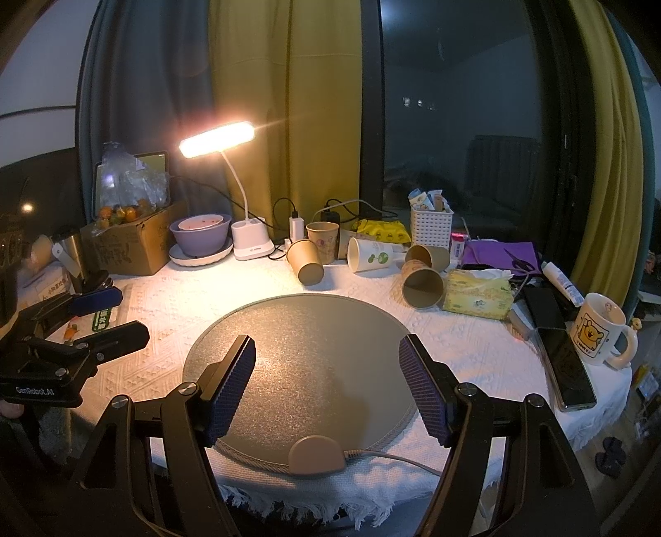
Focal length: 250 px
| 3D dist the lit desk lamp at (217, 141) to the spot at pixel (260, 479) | 21 inches |
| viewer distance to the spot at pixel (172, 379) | 10 inches |
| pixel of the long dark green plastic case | Not in this picture |
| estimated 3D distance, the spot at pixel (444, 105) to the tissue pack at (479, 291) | 25 inches |
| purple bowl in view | Yes |
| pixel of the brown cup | (305, 260) |
